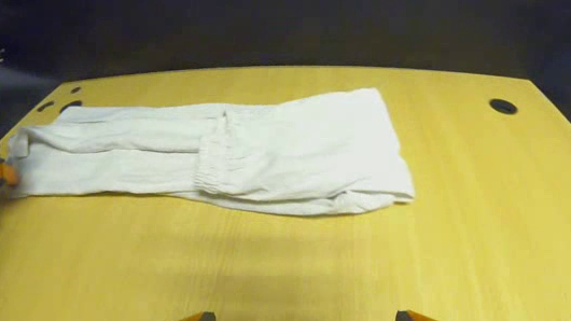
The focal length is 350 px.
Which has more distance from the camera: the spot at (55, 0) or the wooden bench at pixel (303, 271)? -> spot at (55, 0)
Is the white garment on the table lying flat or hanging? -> Flat
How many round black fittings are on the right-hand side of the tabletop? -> One
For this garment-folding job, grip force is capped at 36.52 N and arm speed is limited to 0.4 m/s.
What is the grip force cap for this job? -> 36.52 N
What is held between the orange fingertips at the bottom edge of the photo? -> Nothing
